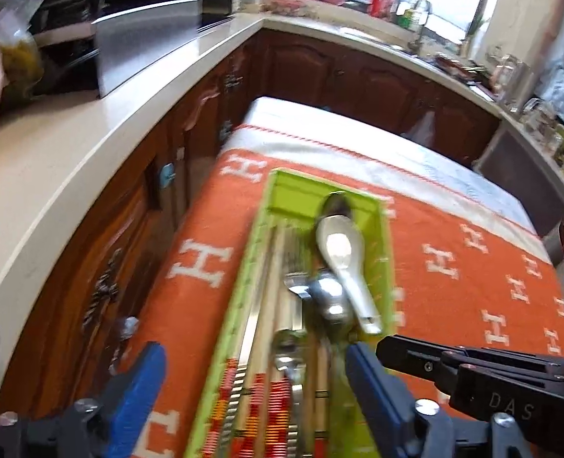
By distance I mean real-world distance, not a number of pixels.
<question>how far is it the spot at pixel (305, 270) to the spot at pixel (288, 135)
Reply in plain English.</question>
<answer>Somewhere around 9.9 in.</answer>
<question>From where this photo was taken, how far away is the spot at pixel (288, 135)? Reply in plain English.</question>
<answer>17.2 in or so.</answer>
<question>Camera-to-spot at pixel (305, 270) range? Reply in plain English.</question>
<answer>10.3 in from the camera.</answer>
